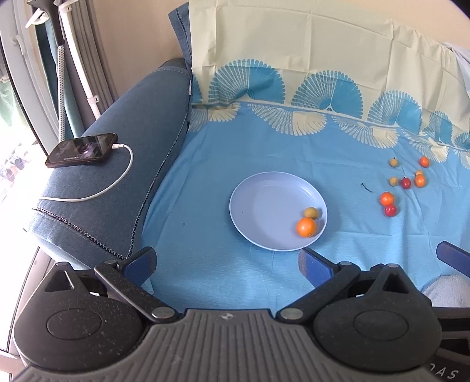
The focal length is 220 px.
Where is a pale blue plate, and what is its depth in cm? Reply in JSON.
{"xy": [266, 206], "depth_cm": 43.9}
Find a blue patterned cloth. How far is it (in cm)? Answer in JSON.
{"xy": [208, 266], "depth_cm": 36.3}
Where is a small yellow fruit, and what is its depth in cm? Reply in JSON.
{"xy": [310, 212], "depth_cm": 39.7}
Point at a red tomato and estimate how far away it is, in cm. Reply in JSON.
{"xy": [390, 210], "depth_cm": 39.1}
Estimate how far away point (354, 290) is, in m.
0.08
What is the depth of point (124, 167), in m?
0.34
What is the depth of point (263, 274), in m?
0.35
